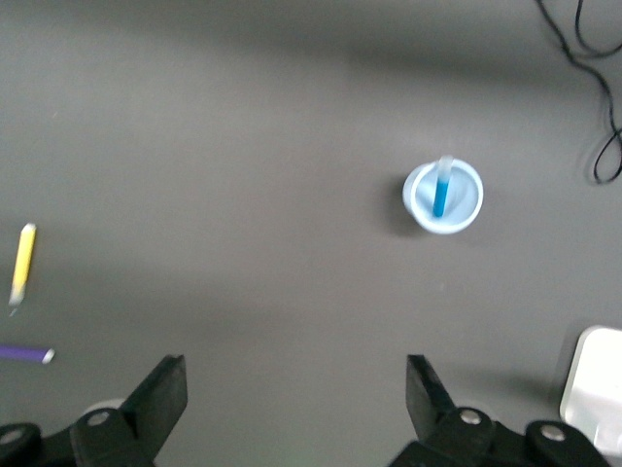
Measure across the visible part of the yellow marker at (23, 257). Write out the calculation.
Actual span: about 14.5 cm
Edges: (15, 306), (29, 223)
Span in pixels = sqrt((29 - 15)^2 + (306 - 223)^2) = 84 px
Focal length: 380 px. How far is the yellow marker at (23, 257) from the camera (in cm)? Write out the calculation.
Distance = focal length * actual span / span in pixels = 380 * 14.5 / 84 = 65.6 cm
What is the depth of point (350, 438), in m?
0.624
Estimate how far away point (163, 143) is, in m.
0.580
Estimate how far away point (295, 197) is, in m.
0.579
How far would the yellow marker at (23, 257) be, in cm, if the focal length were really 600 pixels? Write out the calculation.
Distance = focal length * actual span / span in pixels = 600 * 14.5 / 84 = 103.6 cm
